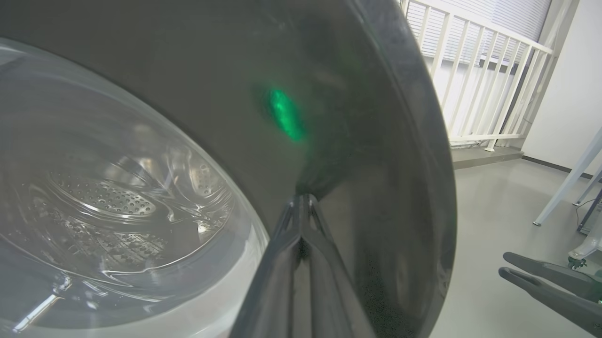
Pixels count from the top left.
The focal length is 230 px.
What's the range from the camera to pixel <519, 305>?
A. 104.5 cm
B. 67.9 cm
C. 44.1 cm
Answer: B. 67.9 cm
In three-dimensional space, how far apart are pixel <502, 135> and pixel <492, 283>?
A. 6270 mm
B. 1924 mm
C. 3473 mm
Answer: B. 1924 mm
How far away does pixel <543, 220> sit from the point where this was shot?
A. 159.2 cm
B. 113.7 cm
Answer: B. 113.7 cm
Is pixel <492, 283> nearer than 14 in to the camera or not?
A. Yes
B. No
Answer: B. No
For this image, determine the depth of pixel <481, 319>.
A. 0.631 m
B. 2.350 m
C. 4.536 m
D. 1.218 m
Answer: A. 0.631 m
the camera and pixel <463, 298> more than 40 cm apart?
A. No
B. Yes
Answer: B. Yes
